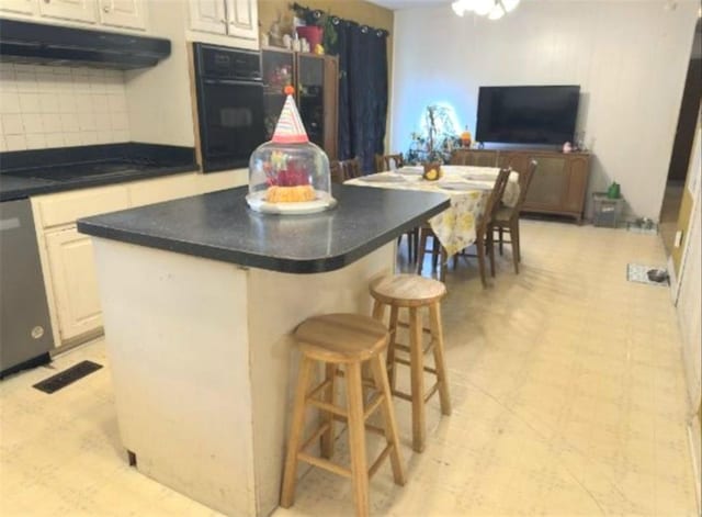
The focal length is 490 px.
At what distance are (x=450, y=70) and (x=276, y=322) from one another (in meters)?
5.56

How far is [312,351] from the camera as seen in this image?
1.47 metres

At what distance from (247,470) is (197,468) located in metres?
0.22

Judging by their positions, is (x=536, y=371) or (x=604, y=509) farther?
(x=536, y=371)

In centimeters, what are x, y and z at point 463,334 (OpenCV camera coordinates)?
(67, 45, 292)

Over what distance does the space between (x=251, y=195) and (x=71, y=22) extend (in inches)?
66.9

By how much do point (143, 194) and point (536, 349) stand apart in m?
2.40

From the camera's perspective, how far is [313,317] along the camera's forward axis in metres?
1.66

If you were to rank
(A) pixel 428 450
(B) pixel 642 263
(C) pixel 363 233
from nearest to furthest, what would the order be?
1. (C) pixel 363 233
2. (A) pixel 428 450
3. (B) pixel 642 263

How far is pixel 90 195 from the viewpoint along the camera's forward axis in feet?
8.42

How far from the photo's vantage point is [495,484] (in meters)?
1.76

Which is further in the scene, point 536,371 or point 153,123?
point 153,123

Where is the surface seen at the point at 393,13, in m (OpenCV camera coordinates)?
(0.54, -3.13, 6.30)

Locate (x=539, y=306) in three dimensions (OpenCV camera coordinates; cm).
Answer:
(127, 33, 332)

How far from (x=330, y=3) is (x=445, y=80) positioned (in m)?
1.84

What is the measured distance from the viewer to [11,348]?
7.70 ft

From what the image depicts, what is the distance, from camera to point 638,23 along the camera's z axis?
17.1ft

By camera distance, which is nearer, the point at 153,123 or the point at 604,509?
the point at 604,509

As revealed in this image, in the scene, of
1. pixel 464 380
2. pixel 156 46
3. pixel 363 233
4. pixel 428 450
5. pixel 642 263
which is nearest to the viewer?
pixel 363 233

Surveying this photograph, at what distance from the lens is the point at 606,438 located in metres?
2.01

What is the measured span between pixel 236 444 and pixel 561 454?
49.0 inches

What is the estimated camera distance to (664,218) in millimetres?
5906

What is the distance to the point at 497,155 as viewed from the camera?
556 centimetres
